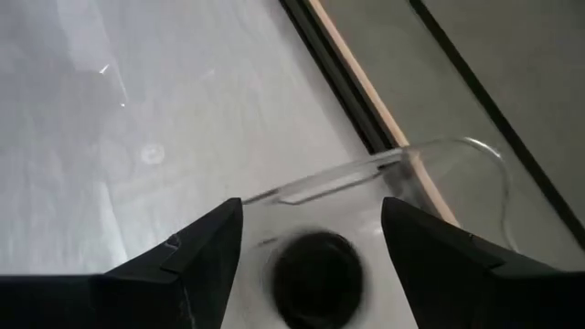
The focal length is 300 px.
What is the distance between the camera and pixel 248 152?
0.885 feet

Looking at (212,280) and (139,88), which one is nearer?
(212,280)

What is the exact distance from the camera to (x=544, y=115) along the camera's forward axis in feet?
3.045

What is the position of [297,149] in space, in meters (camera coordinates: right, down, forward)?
(0.006, -0.013, 0.278)

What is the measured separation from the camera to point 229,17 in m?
0.311

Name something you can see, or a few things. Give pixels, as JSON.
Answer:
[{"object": "black-lidded jar", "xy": [318, 280]}]

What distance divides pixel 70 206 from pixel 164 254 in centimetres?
22.4

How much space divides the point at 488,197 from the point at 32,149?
41.3 centimetres

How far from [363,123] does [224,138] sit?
131 mm

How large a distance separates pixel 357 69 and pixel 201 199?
0.642ft

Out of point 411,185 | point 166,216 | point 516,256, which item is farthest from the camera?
point 411,185

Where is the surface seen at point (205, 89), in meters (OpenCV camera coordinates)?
(-0.081, -0.070, 0.282)

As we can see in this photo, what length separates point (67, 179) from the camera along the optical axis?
23.9cm

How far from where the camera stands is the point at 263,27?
0.313 metres

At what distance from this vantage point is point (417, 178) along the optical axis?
0.900 ft

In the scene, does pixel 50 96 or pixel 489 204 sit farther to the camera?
pixel 489 204

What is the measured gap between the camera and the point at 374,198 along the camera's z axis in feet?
0.893

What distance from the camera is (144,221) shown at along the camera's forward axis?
239mm
